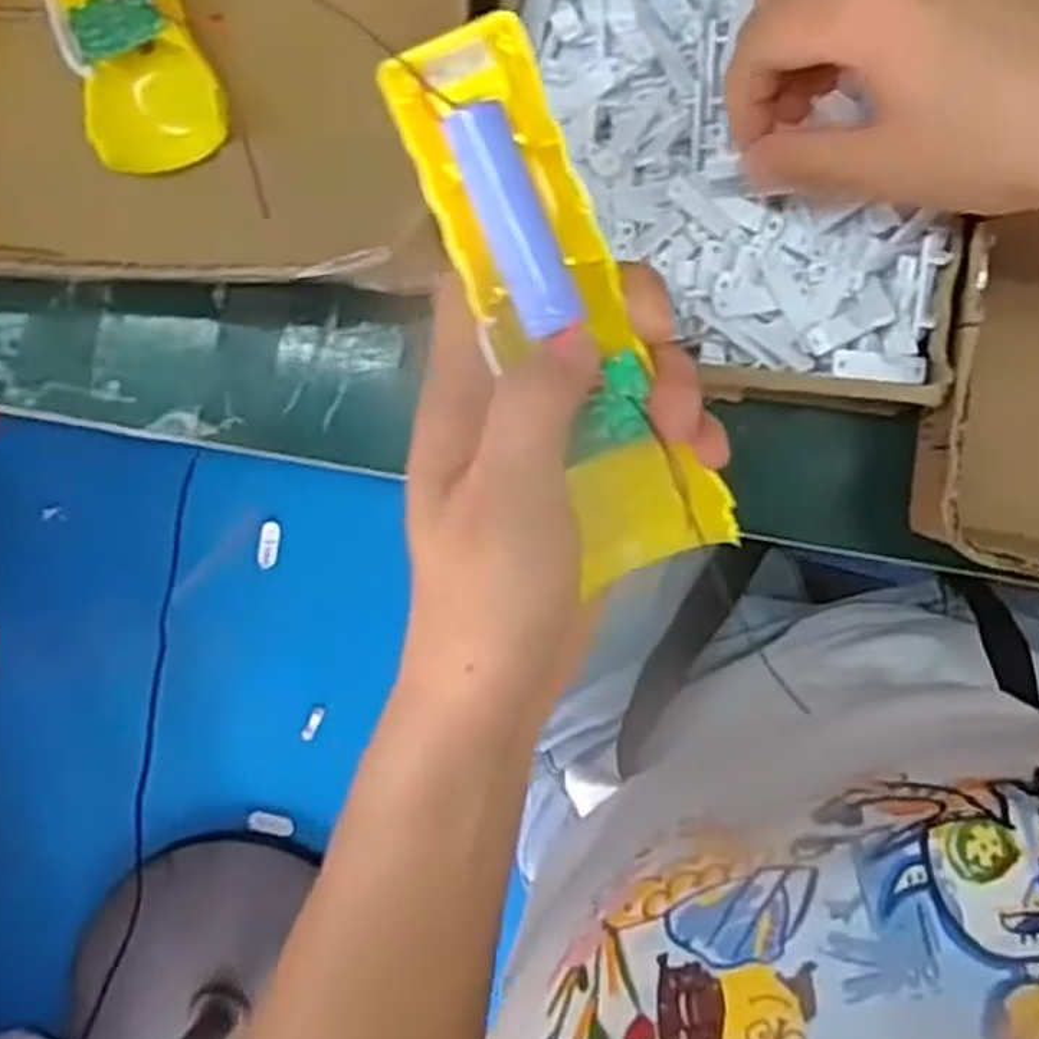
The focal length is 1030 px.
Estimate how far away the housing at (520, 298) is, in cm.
29.3
